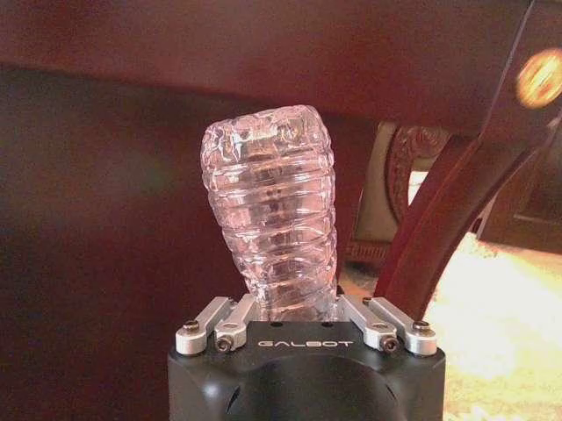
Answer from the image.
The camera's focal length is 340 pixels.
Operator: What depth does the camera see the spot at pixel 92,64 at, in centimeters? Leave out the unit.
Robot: 26.2
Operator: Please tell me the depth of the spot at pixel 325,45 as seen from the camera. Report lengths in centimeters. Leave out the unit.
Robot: 26.4
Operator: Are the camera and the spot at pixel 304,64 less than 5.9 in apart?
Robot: No
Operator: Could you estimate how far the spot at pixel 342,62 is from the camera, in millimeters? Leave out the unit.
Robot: 270
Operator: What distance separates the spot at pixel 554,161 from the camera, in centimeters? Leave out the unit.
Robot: 166.5
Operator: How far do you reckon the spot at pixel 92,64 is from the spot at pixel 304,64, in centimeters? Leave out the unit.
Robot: 16.3
